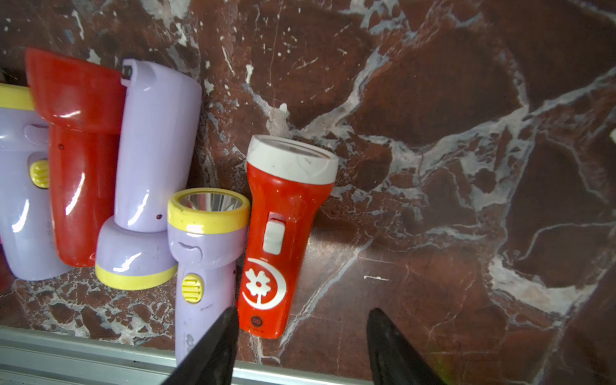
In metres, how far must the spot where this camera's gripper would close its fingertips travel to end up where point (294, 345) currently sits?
0.100

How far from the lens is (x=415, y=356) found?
0.066 metres

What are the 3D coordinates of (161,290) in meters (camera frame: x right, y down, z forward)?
(-0.115, 0.074, 0.179)

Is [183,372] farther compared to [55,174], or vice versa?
[55,174]

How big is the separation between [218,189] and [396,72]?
5.11 inches

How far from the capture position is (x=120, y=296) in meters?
0.186

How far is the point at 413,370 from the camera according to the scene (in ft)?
0.202

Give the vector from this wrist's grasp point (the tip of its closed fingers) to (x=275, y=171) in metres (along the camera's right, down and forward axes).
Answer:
(-0.012, -0.060, 0.003)

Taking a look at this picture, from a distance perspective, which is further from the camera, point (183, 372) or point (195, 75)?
point (195, 75)

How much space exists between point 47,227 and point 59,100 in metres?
0.089

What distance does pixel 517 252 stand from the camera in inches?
5.41

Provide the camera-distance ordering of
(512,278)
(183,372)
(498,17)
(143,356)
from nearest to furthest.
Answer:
(183,372)
(498,17)
(512,278)
(143,356)

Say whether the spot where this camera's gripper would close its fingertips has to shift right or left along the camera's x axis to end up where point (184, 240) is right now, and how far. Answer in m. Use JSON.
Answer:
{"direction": "left", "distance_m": 0.062}

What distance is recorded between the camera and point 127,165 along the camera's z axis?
120 mm

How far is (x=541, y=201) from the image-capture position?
0.130 metres

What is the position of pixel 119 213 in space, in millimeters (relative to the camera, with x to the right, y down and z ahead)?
(-105, 11, 126)

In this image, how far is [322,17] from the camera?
125 millimetres

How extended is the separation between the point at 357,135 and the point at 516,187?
99mm

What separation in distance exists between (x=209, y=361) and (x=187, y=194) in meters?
0.092

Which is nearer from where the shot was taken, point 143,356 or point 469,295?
point 469,295

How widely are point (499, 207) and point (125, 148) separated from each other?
222mm

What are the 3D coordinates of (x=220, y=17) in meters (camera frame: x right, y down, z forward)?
(-0.049, -0.100, 0.131)

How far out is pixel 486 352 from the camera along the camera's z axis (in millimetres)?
154

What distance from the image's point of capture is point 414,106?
0.420 feet

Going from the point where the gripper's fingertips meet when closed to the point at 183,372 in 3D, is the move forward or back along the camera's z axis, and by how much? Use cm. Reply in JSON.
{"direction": "back", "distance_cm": 3.4}

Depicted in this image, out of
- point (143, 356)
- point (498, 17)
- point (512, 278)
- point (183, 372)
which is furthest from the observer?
point (143, 356)

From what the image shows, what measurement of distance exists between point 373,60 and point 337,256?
118mm
